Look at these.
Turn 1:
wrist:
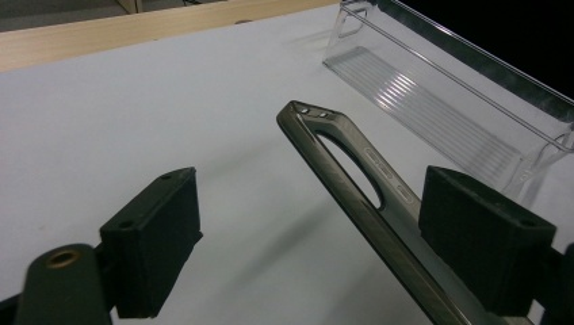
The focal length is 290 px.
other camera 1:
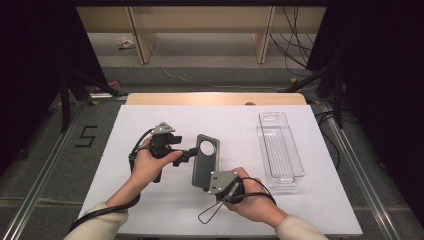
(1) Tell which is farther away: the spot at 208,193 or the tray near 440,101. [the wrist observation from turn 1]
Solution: the tray near 440,101
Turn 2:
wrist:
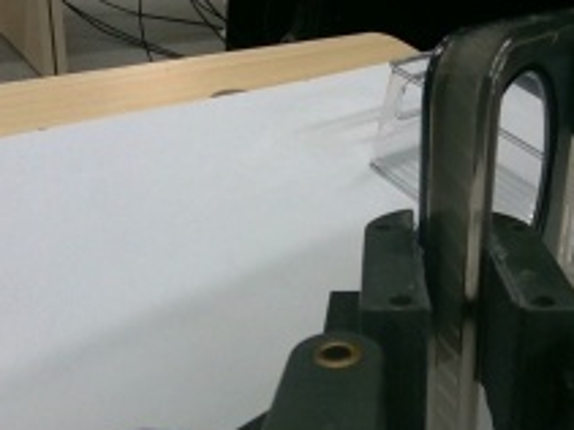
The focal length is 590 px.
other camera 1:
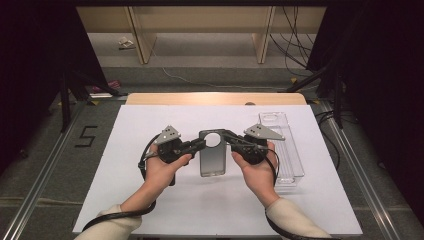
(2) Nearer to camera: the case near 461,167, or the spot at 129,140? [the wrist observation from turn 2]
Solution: the case near 461,167
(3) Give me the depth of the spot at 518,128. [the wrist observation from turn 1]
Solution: 290 mm
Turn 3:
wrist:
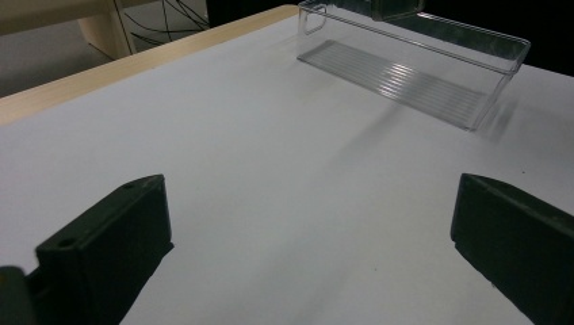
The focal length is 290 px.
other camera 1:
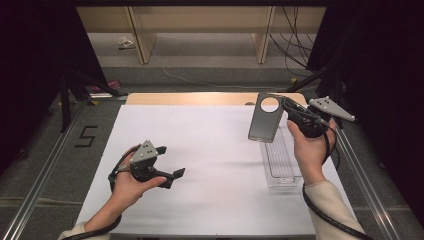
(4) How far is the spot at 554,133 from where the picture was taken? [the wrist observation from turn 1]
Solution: 297 mm
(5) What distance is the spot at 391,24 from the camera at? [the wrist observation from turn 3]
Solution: 389 mm
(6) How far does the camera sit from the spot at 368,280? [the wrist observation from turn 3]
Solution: 206 mm
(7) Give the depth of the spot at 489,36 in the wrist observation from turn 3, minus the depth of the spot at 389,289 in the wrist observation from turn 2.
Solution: 263 mm
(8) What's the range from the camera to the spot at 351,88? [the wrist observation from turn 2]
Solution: 485 mm
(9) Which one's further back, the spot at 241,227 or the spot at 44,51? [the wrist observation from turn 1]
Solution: the spot at 44,51
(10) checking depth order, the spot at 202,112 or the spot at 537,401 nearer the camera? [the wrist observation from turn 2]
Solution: the spot at 537,401
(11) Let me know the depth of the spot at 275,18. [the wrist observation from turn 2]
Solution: 1609 mm
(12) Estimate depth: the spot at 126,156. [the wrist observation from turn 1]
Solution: 229 mm
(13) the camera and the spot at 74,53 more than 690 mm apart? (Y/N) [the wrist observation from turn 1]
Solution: N
